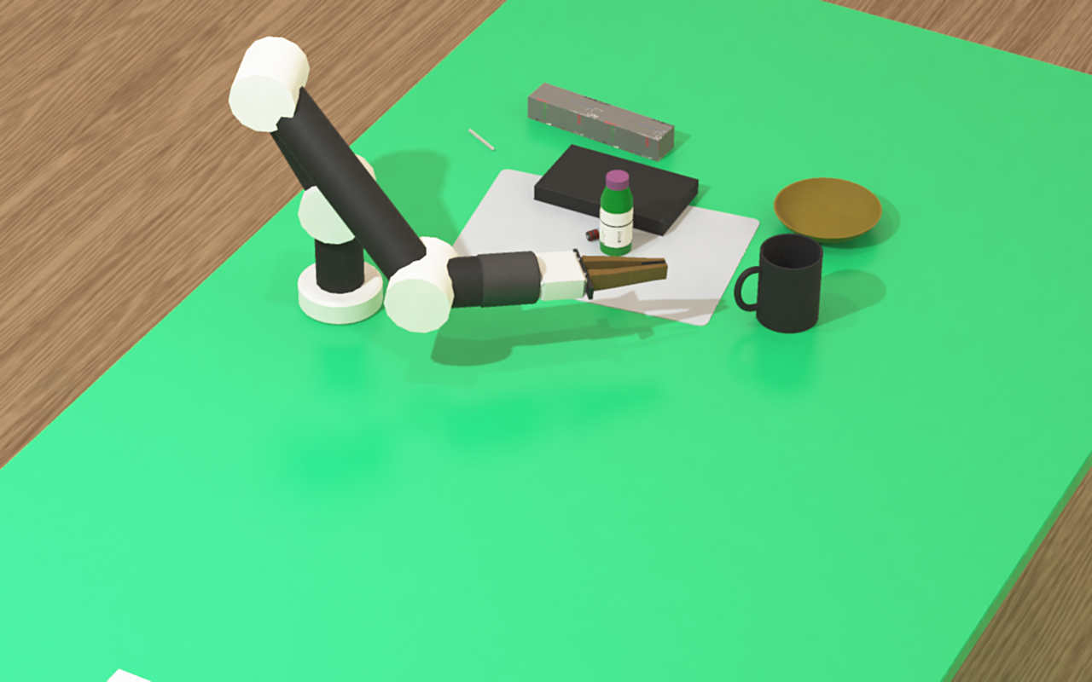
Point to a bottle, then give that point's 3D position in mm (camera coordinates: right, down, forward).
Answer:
(616, 215), at (93, -167, 4374)

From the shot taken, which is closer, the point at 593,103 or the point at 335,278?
the point at 335,278

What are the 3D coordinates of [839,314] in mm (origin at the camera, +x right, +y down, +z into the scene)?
(385, -34, 4315)

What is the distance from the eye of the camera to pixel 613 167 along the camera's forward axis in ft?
14.903

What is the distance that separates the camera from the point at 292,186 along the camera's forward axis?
5933 millimetres

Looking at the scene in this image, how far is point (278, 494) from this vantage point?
4.007m

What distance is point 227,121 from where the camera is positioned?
20.022 ft

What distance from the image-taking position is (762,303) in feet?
14.030

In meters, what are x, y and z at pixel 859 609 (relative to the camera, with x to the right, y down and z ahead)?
(0.366, 0.314, 3.846)

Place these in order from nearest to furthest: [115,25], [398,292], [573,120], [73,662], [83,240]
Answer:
[73,662] → [398,292] → [573,120] → [83,240] → [115,25]

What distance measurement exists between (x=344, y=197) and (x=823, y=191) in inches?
29.47

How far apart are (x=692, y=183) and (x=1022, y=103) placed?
0.547 meters

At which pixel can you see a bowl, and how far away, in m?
(827, 209), 4.505 m

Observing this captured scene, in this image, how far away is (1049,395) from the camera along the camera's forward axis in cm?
418.0

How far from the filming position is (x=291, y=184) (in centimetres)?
593.7

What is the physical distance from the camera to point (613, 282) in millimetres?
4191

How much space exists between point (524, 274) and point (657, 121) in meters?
0.554

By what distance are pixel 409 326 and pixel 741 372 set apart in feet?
1.416

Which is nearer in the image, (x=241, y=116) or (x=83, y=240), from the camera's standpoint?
(x=241, y=116)
